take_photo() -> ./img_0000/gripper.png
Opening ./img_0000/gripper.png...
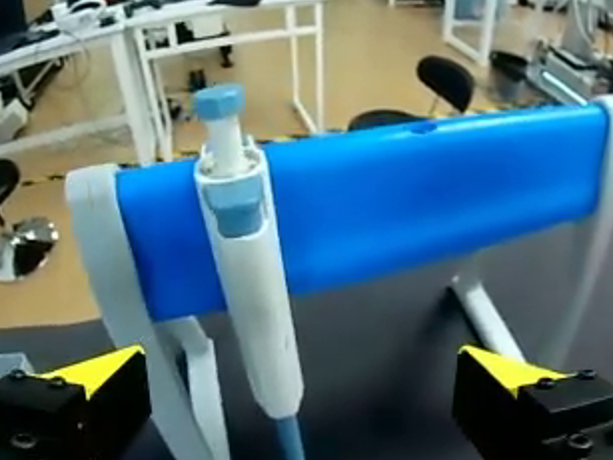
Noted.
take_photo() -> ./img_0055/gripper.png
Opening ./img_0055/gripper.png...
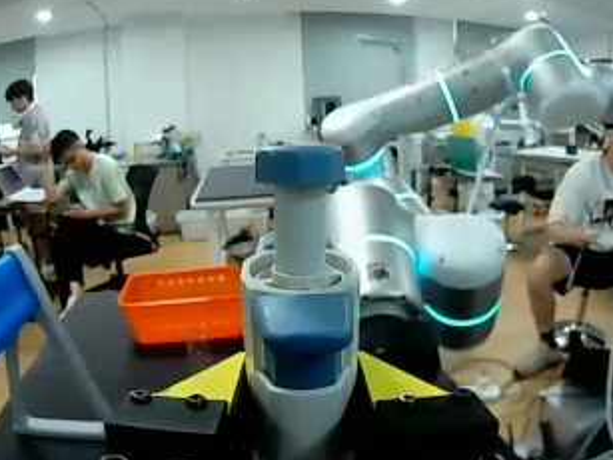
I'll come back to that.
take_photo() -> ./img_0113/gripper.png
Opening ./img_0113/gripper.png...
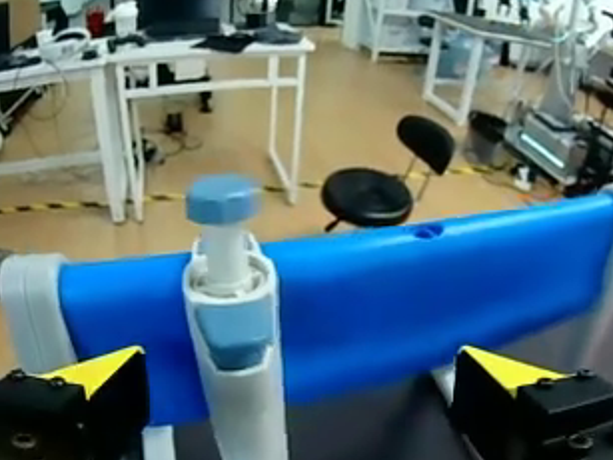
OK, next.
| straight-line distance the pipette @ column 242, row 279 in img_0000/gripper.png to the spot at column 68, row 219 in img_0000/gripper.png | 185.0 centimeters |
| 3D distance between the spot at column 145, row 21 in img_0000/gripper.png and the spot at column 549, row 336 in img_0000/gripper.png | 156.4 centimeters |
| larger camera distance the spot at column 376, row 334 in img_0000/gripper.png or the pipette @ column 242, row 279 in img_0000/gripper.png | The spot at column 376, row 334 in img_0000/gripper.png |
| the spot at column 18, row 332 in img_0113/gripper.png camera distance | 11.2 centimeters |
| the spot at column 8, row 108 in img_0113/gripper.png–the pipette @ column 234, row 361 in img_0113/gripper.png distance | 320.7 centimeters |
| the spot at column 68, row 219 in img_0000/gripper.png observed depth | 168.1 centimeters |
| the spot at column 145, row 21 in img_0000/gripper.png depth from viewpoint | 134.2 centimeters |
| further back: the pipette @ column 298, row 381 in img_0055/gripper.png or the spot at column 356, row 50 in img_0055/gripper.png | The spot at column 356, row 50 in img_0055/gripper.png |
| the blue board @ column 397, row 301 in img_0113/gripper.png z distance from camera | 15.9 centimeters |
